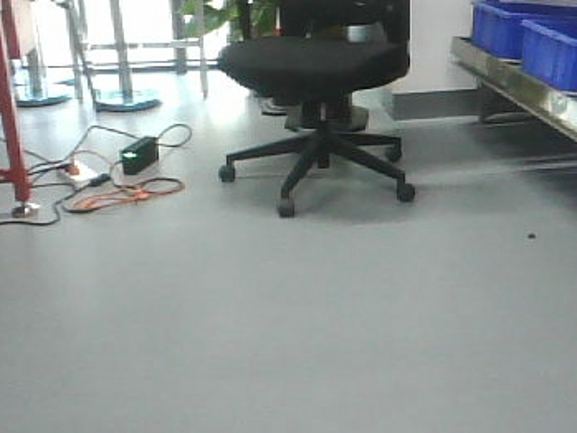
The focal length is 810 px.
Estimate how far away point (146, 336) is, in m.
1.916
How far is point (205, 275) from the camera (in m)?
2.181
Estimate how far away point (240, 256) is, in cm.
227.5
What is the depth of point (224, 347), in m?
1.831
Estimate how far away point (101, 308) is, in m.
2.034
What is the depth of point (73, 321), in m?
1.942
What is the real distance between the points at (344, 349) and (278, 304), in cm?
27.4
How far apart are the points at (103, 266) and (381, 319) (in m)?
0.816
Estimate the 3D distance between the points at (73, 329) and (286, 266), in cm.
59.6
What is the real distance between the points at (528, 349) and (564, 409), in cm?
23.2
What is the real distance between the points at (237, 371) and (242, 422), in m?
0.192
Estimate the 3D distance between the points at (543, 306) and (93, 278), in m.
1.171
